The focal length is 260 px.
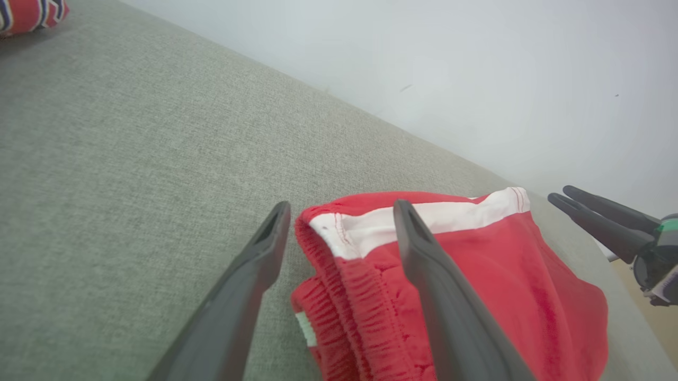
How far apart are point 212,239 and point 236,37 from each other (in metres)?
0.370

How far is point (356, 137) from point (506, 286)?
187 mm

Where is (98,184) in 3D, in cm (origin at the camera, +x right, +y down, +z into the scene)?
(-11.3, -0.7, 11.6)

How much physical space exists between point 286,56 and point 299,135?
261 millimetres

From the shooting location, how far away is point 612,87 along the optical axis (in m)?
0.450

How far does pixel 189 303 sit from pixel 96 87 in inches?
5.54

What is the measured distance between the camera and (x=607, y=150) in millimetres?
562

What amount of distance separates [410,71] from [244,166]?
37.1cm

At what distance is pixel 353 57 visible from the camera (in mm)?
404

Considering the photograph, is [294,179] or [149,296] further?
[294,179]

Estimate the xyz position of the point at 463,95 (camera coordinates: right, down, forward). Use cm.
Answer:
(22.4, -19.1, 45.9)

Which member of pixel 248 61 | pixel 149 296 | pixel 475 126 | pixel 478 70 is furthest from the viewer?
pixel 475 126

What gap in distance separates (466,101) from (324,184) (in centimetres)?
41.0

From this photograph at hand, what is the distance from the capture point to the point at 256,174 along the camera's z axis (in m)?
0.163

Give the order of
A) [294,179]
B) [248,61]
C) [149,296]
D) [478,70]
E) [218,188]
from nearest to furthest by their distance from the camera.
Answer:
[149,296], [218,188], [294,179], [248,61], [478,70]

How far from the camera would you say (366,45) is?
1.283 ft

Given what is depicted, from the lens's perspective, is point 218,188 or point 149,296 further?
point 218,188

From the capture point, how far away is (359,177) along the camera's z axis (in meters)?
0.216

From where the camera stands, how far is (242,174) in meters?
0.158

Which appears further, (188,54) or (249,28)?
(249,28)

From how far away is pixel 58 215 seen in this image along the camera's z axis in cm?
10.2

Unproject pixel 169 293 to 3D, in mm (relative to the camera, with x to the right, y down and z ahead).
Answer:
(-72, 40, 107)

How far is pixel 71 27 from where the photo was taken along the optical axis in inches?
6.39
